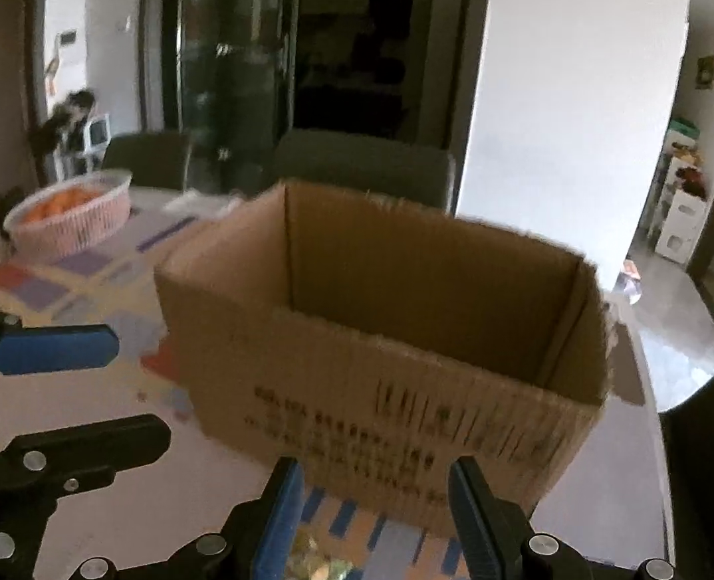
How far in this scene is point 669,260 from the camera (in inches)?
105.79

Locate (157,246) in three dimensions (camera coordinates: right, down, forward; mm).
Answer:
(-300, -74, 567)

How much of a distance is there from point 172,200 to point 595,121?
115.0 cm

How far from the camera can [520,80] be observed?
1059mm

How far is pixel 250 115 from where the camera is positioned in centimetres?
166.4

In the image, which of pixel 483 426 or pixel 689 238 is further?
pixel 689 238

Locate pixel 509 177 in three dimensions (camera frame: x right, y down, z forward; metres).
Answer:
(0.480, -0.375, 1.225)

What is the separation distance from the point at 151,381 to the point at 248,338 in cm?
20.4

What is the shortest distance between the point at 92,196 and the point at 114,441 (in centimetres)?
68.2

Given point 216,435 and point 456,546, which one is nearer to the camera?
point 456,546

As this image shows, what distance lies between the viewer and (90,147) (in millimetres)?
1766

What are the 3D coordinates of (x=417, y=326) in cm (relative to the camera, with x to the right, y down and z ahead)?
(4.8, 2.9, 32.6)

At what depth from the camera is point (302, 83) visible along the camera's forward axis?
1545 mm

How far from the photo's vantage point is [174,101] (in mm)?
1741

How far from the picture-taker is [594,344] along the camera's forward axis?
180mm

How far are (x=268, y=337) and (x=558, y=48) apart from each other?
1251mm

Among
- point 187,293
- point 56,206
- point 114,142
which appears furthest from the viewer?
point 114,142

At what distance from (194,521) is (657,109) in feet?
4.595

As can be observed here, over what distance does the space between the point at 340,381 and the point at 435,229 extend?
14.5cm

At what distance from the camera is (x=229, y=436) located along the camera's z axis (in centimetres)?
26.6

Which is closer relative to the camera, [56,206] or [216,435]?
[216,435]

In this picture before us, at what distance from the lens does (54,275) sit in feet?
1.634

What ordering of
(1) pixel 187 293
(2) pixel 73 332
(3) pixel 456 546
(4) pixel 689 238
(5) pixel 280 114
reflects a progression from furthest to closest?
1. (4) pixel 689 238
2. (5) pixel 280 114
3. (3) pixel 456 546
4. (1) pixel 187 293
5. (2) pixel 73 332
